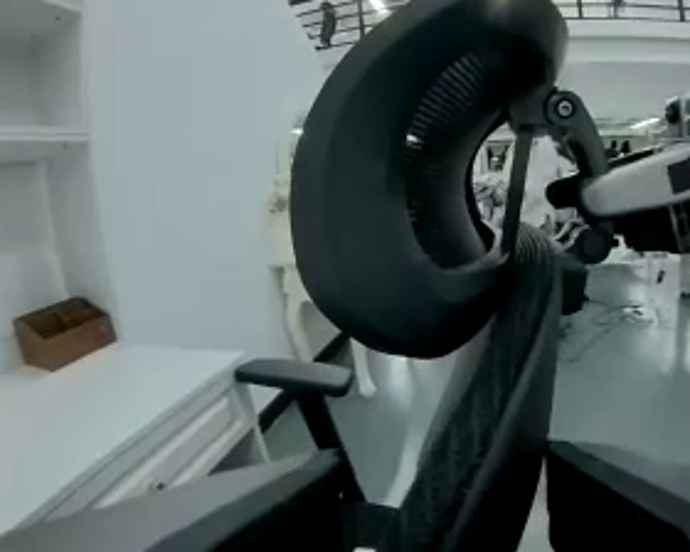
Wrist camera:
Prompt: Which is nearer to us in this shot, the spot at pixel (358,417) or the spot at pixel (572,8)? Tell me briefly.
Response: Looks like the spot at pixel (358,417).

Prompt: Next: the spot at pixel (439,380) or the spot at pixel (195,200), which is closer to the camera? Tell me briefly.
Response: Looks like the spot at pixel (195,200).

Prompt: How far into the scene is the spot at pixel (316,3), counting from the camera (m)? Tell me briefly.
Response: About 4.93 metres.

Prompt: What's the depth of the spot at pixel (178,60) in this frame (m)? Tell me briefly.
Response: 1.23 metres, roughly.

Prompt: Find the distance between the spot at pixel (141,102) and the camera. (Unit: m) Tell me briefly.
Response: About 1.08 metres from the camera.

